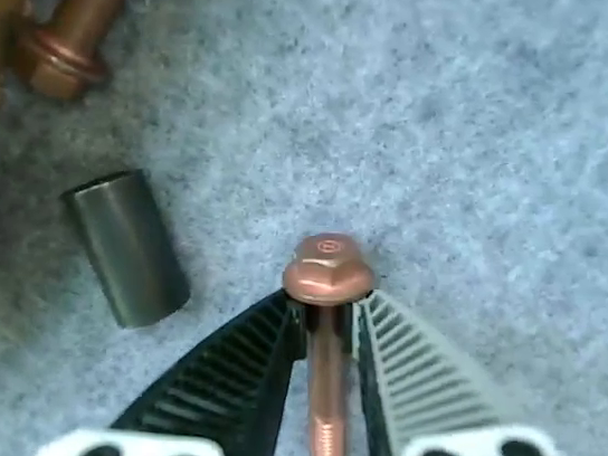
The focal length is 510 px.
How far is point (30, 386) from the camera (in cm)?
13.6
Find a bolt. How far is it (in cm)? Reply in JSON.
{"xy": [329, 272], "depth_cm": 10.7}
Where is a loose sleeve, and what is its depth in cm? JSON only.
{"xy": [130, 245], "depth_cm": 10.5}
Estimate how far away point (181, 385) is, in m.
0.090
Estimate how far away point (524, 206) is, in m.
0.109
